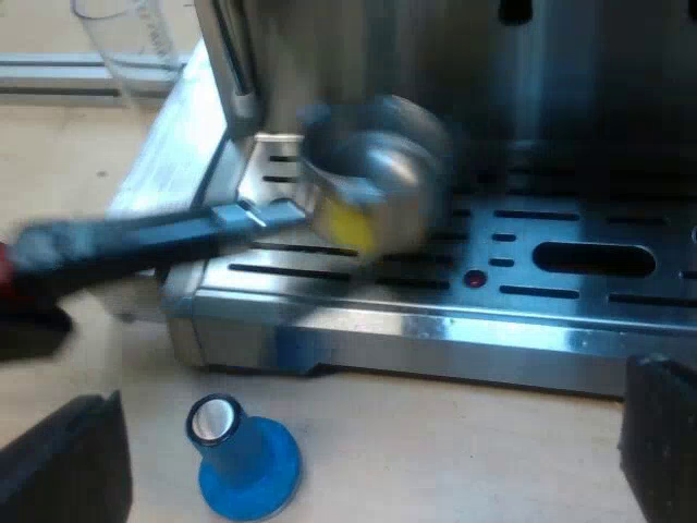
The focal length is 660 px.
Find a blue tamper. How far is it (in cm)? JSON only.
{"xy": [251, 463], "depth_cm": 30.0}
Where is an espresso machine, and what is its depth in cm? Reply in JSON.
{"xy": [558, 272], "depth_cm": 32.2}
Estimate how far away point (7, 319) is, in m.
0.230
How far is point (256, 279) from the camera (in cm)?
34.1
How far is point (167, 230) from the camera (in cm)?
26.3
